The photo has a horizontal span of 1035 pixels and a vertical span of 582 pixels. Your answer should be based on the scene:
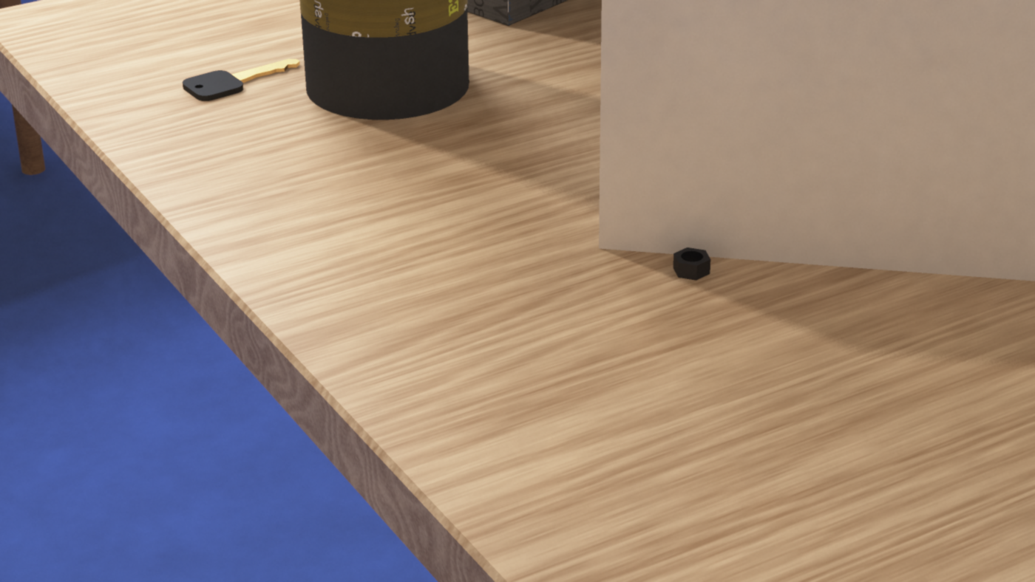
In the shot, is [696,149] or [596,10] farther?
[596,10]

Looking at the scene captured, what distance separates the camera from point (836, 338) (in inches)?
28.48

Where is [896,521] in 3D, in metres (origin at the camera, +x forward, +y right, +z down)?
(0.628, 0.120, 0.073)

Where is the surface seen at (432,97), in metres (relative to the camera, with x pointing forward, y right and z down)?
(0.891, -0.038, -0.087)

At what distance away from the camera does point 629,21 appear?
73.3 cm

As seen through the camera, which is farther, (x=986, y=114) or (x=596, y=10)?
(x=596, y=10)

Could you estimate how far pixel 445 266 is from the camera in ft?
2.536

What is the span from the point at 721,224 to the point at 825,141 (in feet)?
0.176

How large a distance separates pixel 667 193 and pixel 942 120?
10.8 centimetres

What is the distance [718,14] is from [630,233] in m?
0.099

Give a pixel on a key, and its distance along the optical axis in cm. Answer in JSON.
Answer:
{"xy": [229, 82], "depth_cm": 91.9}

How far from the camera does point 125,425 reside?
192.4 centimetres

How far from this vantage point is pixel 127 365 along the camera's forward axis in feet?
6.616

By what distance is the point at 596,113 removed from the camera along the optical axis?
0.892 m

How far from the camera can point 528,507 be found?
0.636 m

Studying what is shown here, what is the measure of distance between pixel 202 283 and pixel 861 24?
274 mm

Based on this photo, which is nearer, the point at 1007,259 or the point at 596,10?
the point at 1007,259

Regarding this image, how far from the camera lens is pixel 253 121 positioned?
0.889 m
